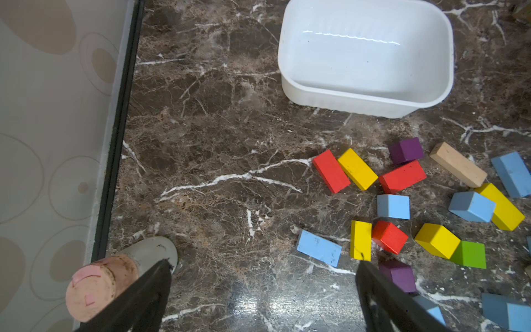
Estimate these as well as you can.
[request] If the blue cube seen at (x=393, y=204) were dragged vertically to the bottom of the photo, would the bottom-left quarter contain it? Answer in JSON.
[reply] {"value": "no"}
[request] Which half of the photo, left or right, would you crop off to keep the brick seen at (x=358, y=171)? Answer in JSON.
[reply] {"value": "left"}
